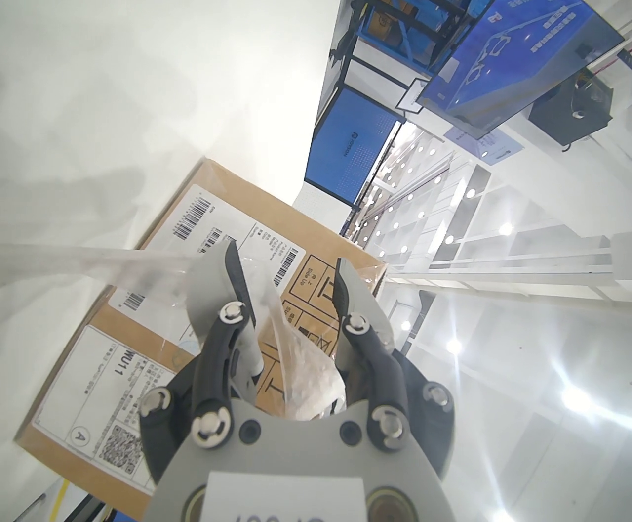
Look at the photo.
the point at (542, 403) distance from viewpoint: 3.02m
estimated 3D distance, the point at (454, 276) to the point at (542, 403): 2.27m
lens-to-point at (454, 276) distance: 4.38m
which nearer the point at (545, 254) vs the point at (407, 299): the point at (545, 254)
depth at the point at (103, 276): 0.13m
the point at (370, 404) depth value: 0.06m
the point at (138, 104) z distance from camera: 0.10m
